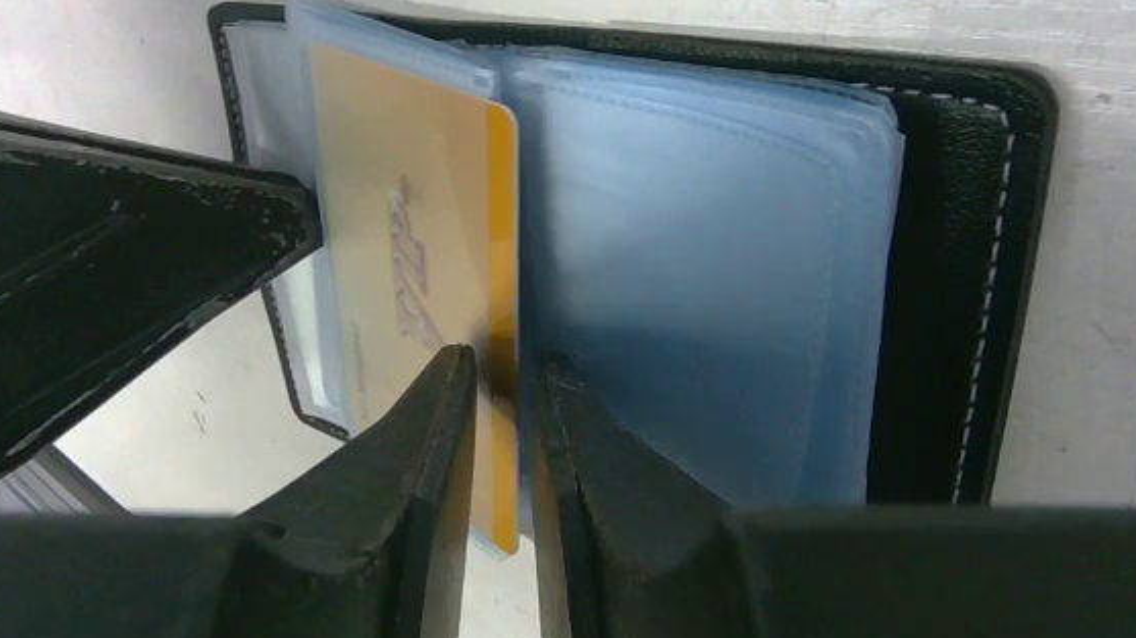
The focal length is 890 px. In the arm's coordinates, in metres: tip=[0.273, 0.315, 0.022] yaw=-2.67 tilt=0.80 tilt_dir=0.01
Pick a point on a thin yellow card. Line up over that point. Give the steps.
Thin yellow card: at (419, 141)
Where the gripper would land: (501, 364)
Gap right in the picture ≈ -0.021 m
Gap up in the picture ≈ 0.033 m
Picture right, in the arm's axes = (cos(yaw), sin(yaw)) = (cos(-2.67), sin(-2.67)) = (-0.891, -0.454)
Picture up, in the arm's axes = (-sin(yaw), cos(yaw)) = (0.454, -0.891)
Move = gap right × picture right + gap up × picture up = -0.021 × (-0.891, -0.454) + 0.033 × (0.454, -0.891) = (0.034, -0.020) m
Target = tip + move = (0.273, 0.315) + (0.034, -0.020) = (0.307, 0.295) m
Length of the move = √(0.034² + (-0.020)²) = 0.039 m
Lined up to begin with (within 0.02 m)? 0.039 ≥ 0.02, so no
